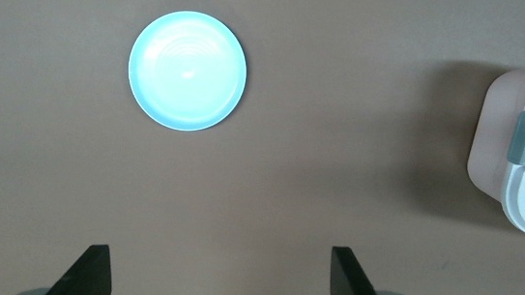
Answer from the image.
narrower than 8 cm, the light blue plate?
nope
